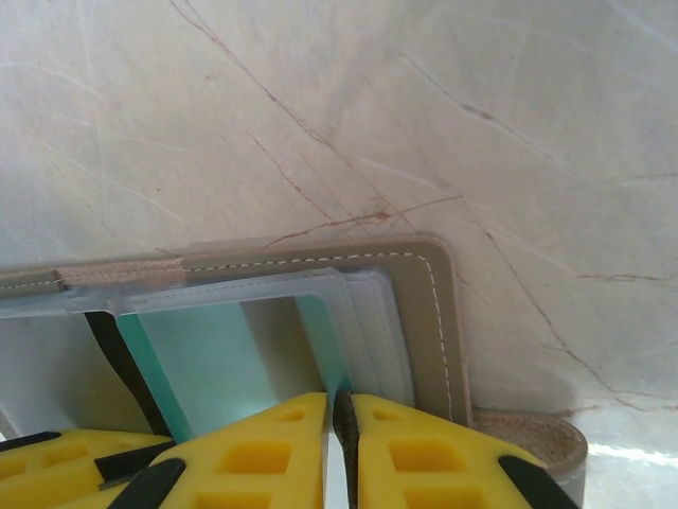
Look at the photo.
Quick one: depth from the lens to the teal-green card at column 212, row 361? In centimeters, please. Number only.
9.7
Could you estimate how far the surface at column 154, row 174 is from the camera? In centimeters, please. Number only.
8.9
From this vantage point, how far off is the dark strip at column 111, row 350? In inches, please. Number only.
4.2
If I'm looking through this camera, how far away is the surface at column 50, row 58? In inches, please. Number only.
3.3
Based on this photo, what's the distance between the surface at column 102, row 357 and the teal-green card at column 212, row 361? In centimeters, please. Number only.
3.4
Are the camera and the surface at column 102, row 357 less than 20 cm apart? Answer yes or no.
Yes
